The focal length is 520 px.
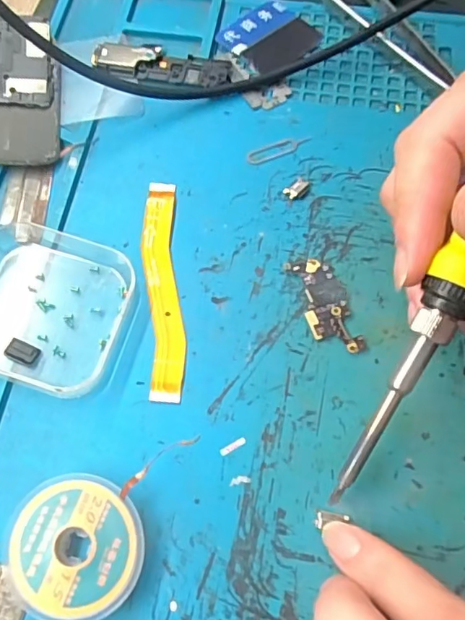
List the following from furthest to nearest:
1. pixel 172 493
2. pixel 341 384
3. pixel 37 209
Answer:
pixel 37 209
pixel 341 384
pixel 172 493

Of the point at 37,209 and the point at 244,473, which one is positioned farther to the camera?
the point at 37,209

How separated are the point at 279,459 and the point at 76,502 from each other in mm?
74

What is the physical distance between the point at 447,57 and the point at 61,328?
23.7 centimetres

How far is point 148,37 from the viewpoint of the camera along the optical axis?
27.6 centimetres

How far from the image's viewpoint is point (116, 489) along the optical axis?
0.172m

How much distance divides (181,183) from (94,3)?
0.434 ft

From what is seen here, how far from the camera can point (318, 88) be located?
0.271m

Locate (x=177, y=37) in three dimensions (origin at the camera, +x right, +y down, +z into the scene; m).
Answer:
(-0.031, -0.142, 0.279)

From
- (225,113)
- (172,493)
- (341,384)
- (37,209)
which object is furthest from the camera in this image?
(225,113)

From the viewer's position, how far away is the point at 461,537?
186mm

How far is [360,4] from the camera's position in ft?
0.962

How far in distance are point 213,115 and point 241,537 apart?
19.1 cm

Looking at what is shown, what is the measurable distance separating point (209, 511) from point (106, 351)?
0.073 meters

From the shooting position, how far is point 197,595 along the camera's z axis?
17.2cm

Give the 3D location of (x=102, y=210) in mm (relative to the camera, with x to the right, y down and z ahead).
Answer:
(-61, -45, 234)

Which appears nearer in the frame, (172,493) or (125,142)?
(172,493)

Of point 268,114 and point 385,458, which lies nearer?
point 385,458

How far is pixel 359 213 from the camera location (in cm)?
24.0

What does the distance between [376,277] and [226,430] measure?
0.091 metres

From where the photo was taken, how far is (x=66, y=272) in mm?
214

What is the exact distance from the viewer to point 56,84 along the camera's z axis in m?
0.252

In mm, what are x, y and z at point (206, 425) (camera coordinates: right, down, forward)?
(-11, 44, 196)
